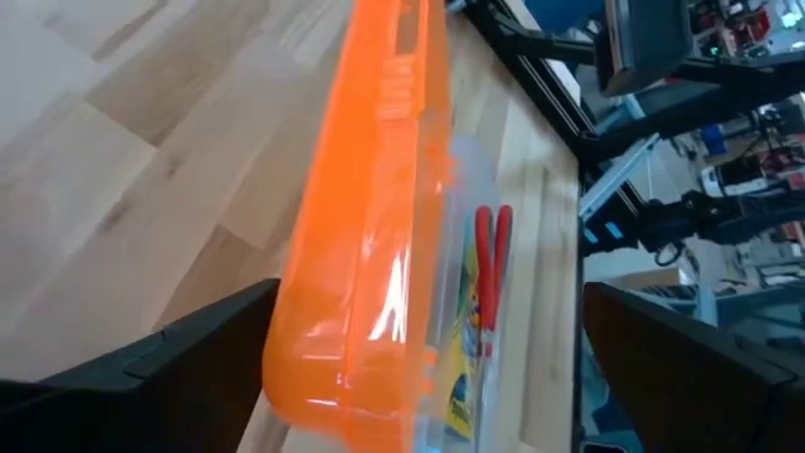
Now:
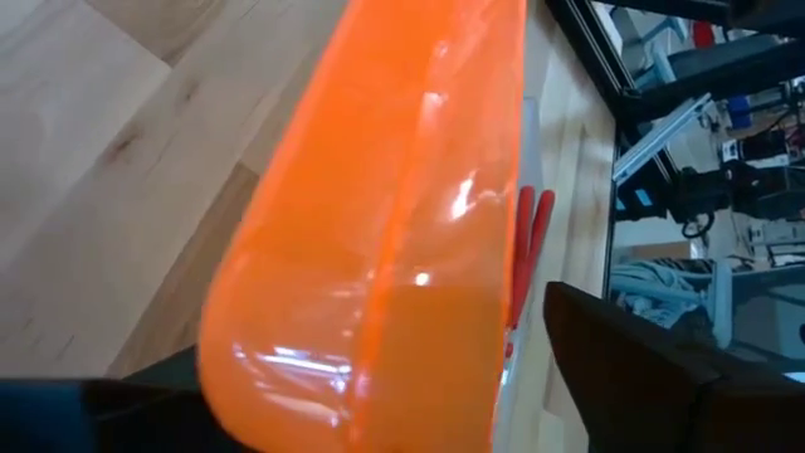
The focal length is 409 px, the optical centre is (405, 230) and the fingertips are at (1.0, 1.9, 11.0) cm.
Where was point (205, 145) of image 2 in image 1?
[187, 211]
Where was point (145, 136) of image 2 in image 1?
[134, 209]
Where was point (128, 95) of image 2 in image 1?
[121, 174]
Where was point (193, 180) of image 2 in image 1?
[176, 242]
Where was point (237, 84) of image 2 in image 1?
[215, 158]
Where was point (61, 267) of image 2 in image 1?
[59, 324]
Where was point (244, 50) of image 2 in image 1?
[221, 128]
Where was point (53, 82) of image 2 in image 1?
[57, 168]
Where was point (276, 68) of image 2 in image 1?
[249, 141]
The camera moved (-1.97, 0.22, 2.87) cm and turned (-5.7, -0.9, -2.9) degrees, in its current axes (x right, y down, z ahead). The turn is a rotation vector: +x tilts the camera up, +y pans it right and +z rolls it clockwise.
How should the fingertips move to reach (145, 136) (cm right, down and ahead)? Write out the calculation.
Same point in image 1: (134, 209)
Lens distortion: small
With the camera's turn undone = (134, 209) rotated by (5.7, 0.9, 2.9) degrees = (142, 155)
Parallax in y = 155 − 136 = 19 px
Pixels from centre = 155 − 230 = -75 px
Depth = (focal length × move down − pixels from centre × move ahead) / parallax = (409 × 0.22 − (-75) × 2.87) / 19 = (89.98 − (-215.25)) / 19 = 305.23 / 19 = 16.1 cm
Right of the camera ≈ -10.4 cm
Down from the camera ≈ -3.7 cm
From the fingertips = (right, down, depth) − fingertips = (-10.4, -3.7, 16.1) − (1.0, 1.9, 11.0) = (-11.4, -5.6, 5.1) cm
Between the fingers? no
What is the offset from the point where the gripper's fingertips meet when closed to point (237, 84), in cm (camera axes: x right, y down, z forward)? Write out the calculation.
Same point in image 1: (215, 158)
Lens distortion: small
With the camera's turn undone = (215, 158) rotated by (5.7, 0.9, 2.9) degrees = (223, 106)
Parallax in y = 106 − 84 = 22 px
Pixels from centre = 106 − 230 = -124 px
Depth = (focal length × move down − pixels from centre × move ahead) / parallax = (409 × 0.22 − (-124) × 2.87) / 22 = (89.98 − (-355.88)) / 22 = 445.86 / 22 = 20.3 cm
Right of the camera = (x − centre x) × depth / focal length = (237 − 405) × 20.3 / 409 = -8.3 cm
Down from the camera = (y − centre y) × depth / focal length = (84 − 230) × 20.3 / 409 = -7.2 cm
From the fingertips = (right, down, depth) − fingertips = (-8.3, -7.2, 20.3) − (1.0, 1.9, 11.0) = (-9.3, -9.1, 9.3) cm
Between the fingers? no
